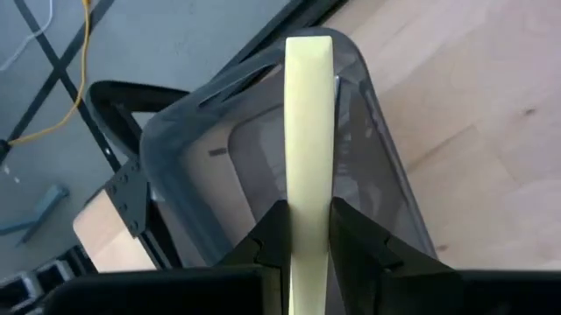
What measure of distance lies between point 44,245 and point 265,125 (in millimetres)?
2373

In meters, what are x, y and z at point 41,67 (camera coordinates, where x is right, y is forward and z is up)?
(-1.427, 1.662, 0.551)

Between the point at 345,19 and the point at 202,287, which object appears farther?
the point at 345,19

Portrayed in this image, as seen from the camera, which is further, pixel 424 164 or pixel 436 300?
pixel 424 164

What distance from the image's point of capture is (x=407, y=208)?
0.19m

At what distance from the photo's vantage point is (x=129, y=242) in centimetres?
30.8

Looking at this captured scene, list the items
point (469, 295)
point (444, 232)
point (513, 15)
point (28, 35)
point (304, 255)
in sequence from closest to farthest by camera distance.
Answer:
point (469, 295)
point (304, 255)
point (513, 15)
point (444, 232)
point (28, 35)

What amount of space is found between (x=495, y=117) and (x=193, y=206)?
0.741ft

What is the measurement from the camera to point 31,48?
1.67 meters

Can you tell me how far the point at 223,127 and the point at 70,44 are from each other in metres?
1.80

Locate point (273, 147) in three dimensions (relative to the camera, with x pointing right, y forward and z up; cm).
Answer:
(-0.7, 22.4, 1.0)

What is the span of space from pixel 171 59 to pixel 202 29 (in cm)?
21.2

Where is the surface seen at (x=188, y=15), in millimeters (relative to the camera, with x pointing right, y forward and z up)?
(-386, 1161, 600)

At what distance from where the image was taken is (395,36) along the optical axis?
0.18 metres

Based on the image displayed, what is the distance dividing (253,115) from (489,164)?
6.42 inches

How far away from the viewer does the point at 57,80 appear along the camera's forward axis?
1.61m

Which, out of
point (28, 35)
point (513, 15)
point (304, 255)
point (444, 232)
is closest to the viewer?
point (304, 255)

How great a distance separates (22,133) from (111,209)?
215.5 cm

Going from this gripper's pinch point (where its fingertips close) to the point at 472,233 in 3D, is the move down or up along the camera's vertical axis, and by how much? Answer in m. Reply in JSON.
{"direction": "down", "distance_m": 0.027}

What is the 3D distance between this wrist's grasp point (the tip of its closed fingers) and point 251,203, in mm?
137

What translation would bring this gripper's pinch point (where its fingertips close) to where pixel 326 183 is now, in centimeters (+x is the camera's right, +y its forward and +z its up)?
(0.5, -1.1, 1.1)

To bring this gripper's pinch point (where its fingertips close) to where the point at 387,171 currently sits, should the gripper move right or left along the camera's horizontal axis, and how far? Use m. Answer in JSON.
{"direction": "right", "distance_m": 0.062}

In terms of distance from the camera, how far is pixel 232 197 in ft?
0.81

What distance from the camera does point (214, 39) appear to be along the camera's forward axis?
43.75 inches

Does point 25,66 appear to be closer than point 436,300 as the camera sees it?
No

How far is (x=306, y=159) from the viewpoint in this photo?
99 millimetres

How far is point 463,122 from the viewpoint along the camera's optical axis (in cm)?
17.2
